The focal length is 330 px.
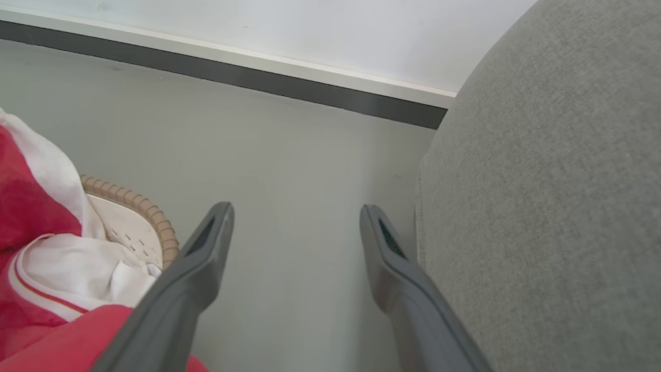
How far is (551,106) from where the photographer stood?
163 millimetres

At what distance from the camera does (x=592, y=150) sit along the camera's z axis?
0.13 m

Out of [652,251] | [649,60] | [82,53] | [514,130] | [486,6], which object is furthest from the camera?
[82,53]

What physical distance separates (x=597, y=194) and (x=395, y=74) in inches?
17.21

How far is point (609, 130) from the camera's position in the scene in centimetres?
13.0

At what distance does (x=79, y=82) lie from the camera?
1.690 ft

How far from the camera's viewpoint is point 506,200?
6.84 inches

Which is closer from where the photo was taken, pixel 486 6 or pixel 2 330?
pixel 2 330

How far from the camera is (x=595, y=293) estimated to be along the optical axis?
11.2 cm

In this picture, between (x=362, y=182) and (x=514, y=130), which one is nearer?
(x=514, y=130)

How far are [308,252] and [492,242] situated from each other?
0.24 meters

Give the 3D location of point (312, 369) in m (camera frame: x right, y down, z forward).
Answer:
(-0.018, 0.179, 0.307)

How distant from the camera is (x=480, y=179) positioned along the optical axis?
0.21m

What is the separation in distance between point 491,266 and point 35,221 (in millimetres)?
316

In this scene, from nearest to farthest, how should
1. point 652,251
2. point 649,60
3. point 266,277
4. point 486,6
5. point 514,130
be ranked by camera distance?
point 652,251
point 649,60
point 514,130
point 266,277
point 486,6

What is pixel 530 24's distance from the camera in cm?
21.6

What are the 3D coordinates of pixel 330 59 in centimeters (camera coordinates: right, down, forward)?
(-0.1, -20.3, 51.7)

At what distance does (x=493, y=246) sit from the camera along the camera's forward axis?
0.567 ft

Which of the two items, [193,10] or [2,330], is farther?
[193,10]

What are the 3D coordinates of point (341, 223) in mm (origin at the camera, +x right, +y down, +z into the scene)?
(14, 49, 422)

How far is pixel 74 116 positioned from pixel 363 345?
0.53m

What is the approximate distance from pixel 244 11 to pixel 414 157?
348 millimetres

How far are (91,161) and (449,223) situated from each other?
1.495 ft
